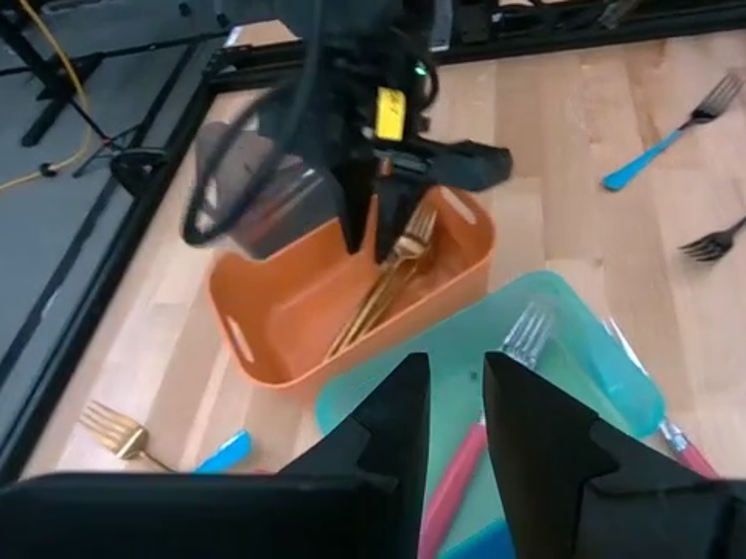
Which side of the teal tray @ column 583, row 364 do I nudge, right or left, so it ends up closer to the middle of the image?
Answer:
right
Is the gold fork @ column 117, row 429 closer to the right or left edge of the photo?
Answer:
left
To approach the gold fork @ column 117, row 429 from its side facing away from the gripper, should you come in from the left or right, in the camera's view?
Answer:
left
